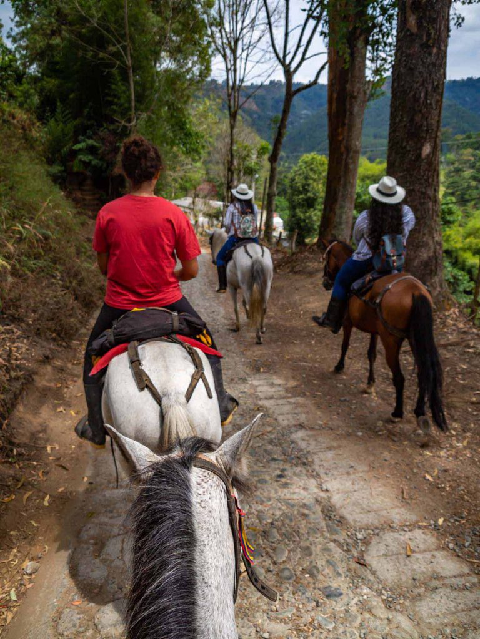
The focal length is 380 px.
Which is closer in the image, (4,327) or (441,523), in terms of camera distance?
(441,523)

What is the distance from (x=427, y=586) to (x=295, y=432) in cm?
195

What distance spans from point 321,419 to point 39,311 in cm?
414

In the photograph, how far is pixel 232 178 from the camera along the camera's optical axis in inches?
789

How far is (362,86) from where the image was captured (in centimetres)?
960

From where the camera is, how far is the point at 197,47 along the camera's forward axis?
14125 mm

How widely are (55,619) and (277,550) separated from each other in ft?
4.93

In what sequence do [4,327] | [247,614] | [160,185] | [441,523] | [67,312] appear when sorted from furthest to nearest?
[160,185], [67,312], [4,327], [441,523], [247,614]

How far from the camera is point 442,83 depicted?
593 cm

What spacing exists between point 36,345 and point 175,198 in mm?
29384

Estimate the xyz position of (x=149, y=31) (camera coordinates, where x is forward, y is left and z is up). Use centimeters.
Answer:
(1178, 279, 884)

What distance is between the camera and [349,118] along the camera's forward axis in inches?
392

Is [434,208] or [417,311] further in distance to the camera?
[434,208]

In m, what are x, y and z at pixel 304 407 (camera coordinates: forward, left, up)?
(4.89, -0.82, -1.12)

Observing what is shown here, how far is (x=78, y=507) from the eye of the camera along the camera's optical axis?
10.8 feet

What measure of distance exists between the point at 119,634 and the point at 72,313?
488 cm

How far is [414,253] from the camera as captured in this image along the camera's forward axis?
641 centimetres

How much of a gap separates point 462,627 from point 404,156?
6.07m

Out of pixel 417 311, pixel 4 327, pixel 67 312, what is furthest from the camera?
pixel 67 312

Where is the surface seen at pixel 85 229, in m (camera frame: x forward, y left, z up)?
(9.77, 3.93, 2.28)

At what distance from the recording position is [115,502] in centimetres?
331

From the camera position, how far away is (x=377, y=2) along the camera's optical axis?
739 centimetres

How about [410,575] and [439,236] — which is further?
[439,236]
